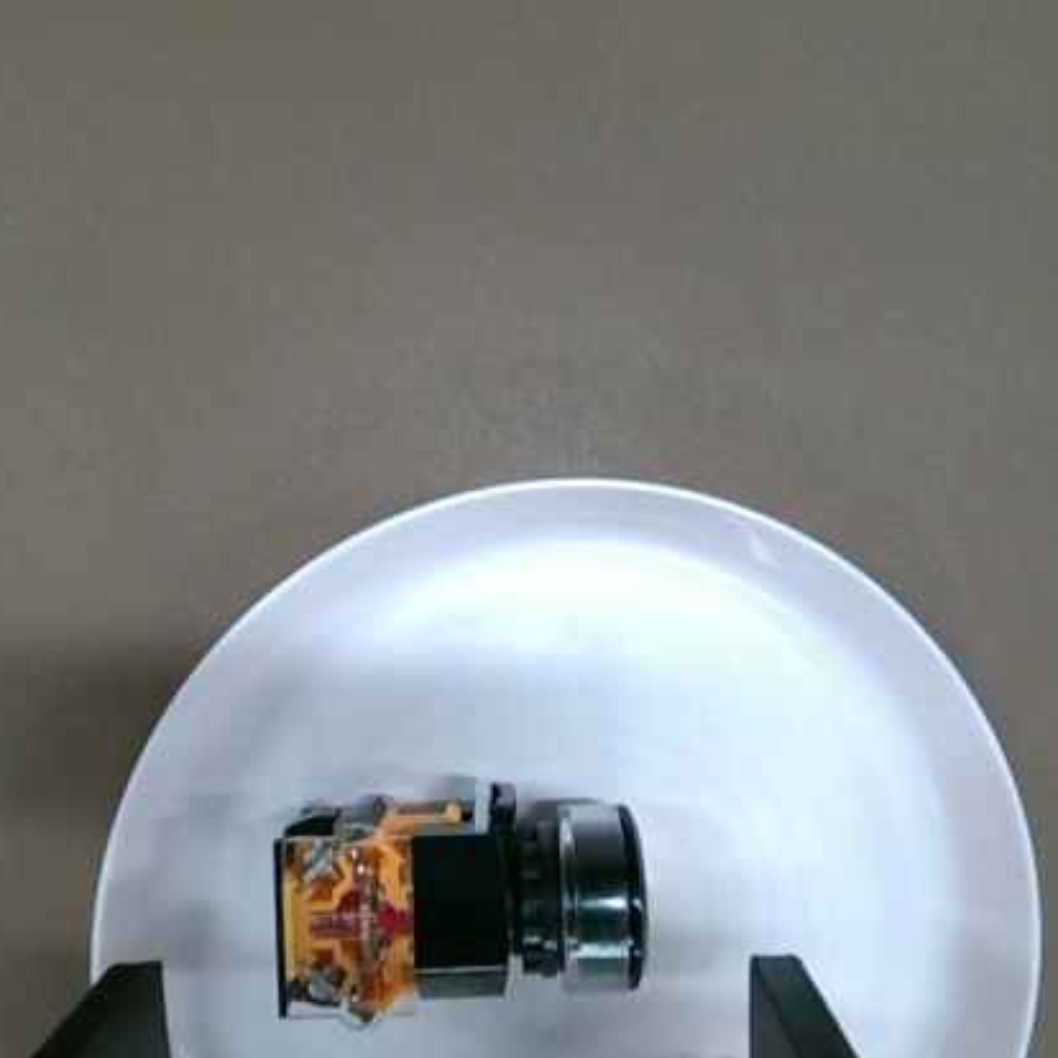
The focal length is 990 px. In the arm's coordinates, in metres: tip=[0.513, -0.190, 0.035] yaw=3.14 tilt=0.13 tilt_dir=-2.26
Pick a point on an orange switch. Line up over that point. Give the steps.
Orange switch: pixel (458, 911)
Spot straight below the gripper: (454, 946)
Offset right in the image ≈ 0.001 m
Offset up in the image ≈ 0.006 m
Image right, in the arm's axes = (cos(yaw), sin(yaw)) = (cos(3.14), sin(3.14)) = (-1.000, 0.002)
Image up, in the arm's axes = (-sin(yaw), cos(yaw)) = (-0.002, -1.000)
Move = offset right · image right + offset up · image up = 0.001 · (-1.000, 0.002) + 0.006 · (-0.002, -1.000) = (-0.001, -0.006) m
Target = tip + move = (0.513, -0.190) + (-0.001, -0.006) = (0.512, -0.196) m
Distance to move = √((-0.001)² + (-0.006)²) = 0.006 m
Lined up to begin with (within 0.02 m)? 0.006 < 0.02, so yes
